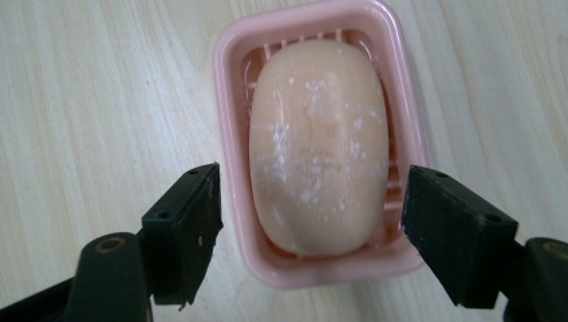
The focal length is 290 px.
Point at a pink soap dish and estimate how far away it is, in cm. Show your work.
Position in the image: (358, 23)
Opposite edges: (226, 158), (420, 129)
Size in the image = sqrt((420 - 226)^2 + (158 - 129)^2) = 196 px
Actual size ≈ 8.4 cm
Distance = focal length * actual size / size in the image = 290 * 8.4 / 196 = 12.4 cm
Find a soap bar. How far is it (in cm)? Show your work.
Position in the image: (318, 141)
Opposite edges: (318, 40), (318, 255)
Size in the image = 255 - 40 = 215 px
Actual size ≈ 8.9 cm
Distance = focal length * actual size / size in the image = 290 * 8.9 / 215 = 12.0 cm
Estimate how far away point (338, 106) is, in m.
0.114
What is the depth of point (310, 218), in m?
0.115
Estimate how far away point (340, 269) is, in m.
0.123
